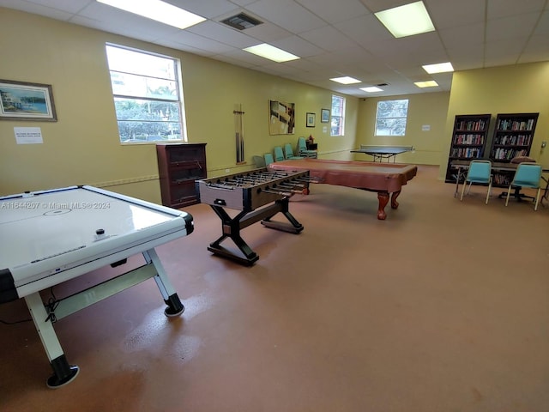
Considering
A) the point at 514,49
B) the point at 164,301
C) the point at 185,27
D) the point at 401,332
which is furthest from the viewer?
the point at 514,49

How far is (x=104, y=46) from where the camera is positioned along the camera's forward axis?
374 centimetres

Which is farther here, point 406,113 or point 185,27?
point 406,113

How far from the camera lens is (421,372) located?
152 cm

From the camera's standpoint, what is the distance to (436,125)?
32.4ft

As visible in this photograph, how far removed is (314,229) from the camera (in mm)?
3754

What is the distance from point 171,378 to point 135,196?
11.8 ft

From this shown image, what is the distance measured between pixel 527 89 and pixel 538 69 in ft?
1.27

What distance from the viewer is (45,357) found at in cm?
164

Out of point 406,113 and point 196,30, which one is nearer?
point 196,30

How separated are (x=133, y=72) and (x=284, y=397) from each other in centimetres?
479

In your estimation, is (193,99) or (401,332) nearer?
(401,332)

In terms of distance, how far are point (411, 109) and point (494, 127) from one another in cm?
444

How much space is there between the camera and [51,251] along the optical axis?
133 centimetres

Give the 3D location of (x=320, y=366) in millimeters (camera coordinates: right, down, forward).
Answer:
(269, 937, 1563)

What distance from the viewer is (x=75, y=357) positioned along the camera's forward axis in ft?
5.39

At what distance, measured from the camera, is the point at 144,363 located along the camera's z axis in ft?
5.21

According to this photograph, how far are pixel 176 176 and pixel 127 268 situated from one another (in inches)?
95.8

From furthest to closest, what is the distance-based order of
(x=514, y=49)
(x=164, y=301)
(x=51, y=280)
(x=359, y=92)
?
(x=359, y=92), (x=514, y=49), (x=164, y=301), (x=51, y=280)

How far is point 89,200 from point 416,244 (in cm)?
351

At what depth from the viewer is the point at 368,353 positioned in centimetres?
165

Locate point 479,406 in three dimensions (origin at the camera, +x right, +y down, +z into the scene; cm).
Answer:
(102, 99, 133)

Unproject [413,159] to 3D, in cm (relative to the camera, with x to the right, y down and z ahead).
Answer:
(551, -186, 1062)
